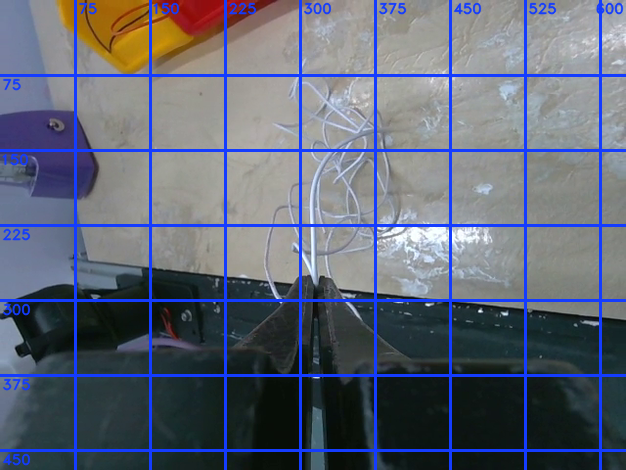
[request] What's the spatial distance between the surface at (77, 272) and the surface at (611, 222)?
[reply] 29.9 in
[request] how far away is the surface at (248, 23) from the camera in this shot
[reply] 12.1 in
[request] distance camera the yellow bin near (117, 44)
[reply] 14.0 in
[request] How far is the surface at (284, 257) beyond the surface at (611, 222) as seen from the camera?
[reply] 6.0 in
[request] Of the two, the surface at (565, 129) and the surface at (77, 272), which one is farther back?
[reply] the surface at (77, 272)
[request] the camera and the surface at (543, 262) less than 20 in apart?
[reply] yes
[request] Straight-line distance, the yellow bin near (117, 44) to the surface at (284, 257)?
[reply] 10.0 in
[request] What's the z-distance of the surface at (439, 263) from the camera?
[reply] 9.8 in
